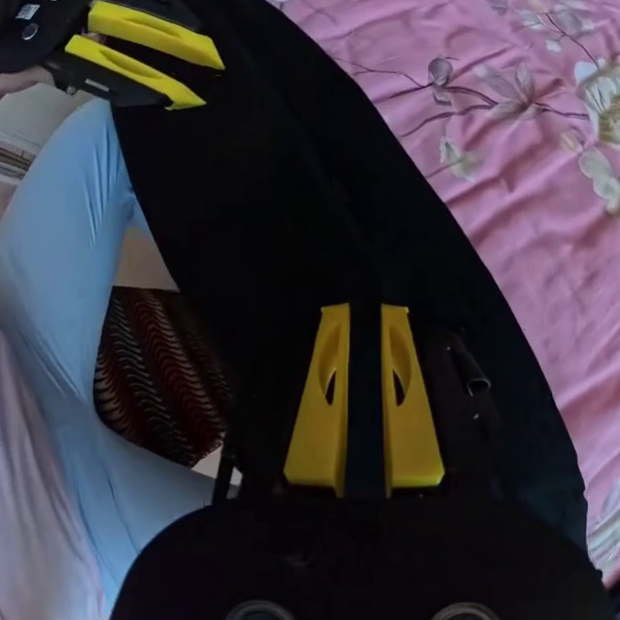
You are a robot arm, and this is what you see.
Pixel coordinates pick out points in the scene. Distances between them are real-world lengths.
How far is the spot at pixel x=361, y=103 away from the spot at pixel x=209, y=139? Answer in a sentence.
Answer:
Measured point to point, the spot at pixel x=361, y=103 and the spot at pixel x=209, y=139 are 11.9 centimeters apart.
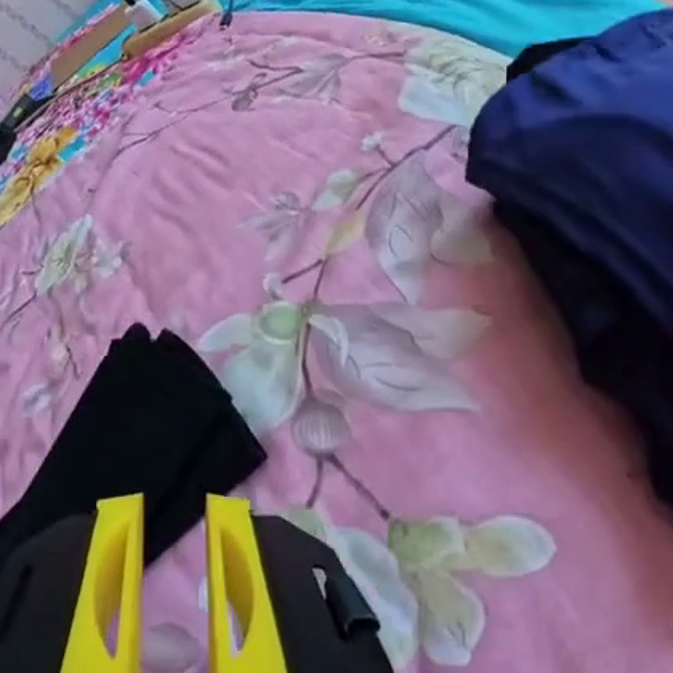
How far is the spot at pixel x=526, y=540 away from the spot at pixel x=114, y=220? Answer in a sentence.
Answer:
Measured point to point, the spot at pixel x=526, y=540 and the spot at pixel x=114, y=220 are 38.1 centimeters apart.
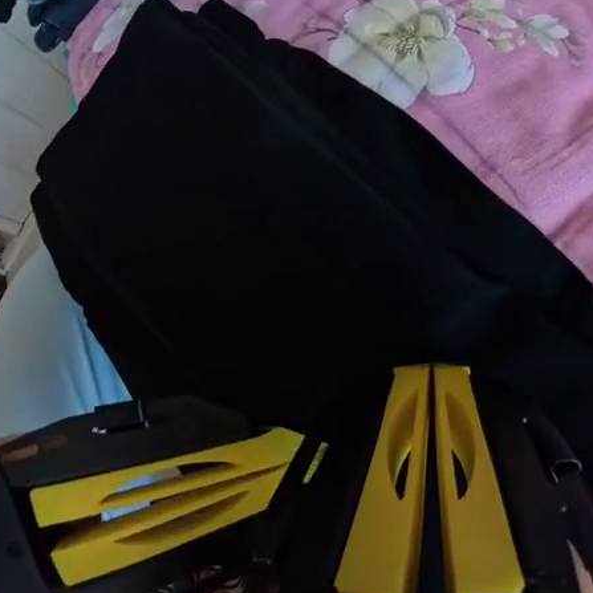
How far is the spot at pixel x=592, y=271 away from the spot at pixel x=569, y=559? Answer in a sentence.
Answer:
Measured point to point, the spot at pixel x=592, y=271 and the spot at pixel x=569, y=559 are 12.5 centimeters apart.
